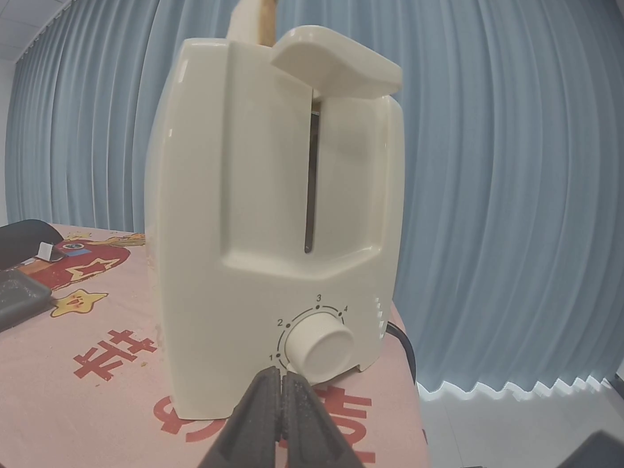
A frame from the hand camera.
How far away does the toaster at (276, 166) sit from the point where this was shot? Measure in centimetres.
Approx. 8.2 centimetres.
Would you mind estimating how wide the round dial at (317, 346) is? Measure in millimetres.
Approx. 30 millimetres.
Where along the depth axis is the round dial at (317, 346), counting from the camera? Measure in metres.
Approx. 0.090 metres.
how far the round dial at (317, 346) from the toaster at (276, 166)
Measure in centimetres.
Approx. 7.2 centimetres.
